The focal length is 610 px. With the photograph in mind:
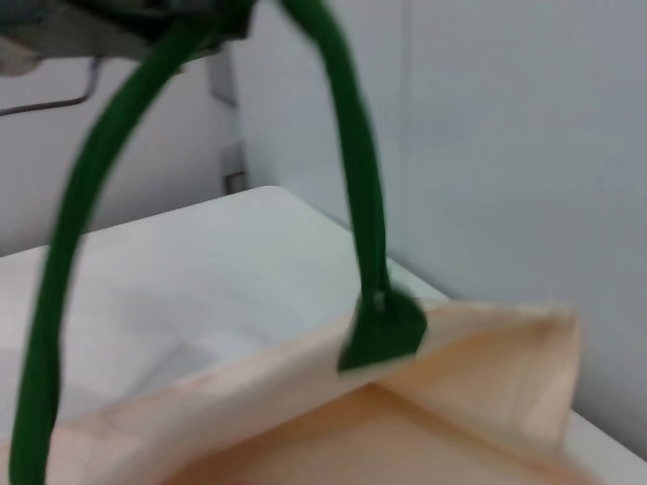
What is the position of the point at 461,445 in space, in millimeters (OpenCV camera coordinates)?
(84, 130, 396)

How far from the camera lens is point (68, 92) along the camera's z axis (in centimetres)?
73.7

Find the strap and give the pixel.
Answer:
(359,193)

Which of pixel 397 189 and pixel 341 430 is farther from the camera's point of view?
pixel 397 189

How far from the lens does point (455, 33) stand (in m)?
0.454

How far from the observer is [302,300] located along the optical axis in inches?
22.81

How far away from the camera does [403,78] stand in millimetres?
523

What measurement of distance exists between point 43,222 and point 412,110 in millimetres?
497

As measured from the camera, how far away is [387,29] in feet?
1.719

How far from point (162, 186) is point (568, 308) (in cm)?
59.0

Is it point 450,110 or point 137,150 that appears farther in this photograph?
point 137,150

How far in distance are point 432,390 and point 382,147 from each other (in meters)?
0.249

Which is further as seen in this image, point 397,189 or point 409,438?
point 397,189

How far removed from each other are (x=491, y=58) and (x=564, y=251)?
0.471 ft

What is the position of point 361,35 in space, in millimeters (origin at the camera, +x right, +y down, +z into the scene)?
(28, -190, 560)

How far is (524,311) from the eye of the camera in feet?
1.532

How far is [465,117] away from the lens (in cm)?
47.1

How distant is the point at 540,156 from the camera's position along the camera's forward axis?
0.418 m
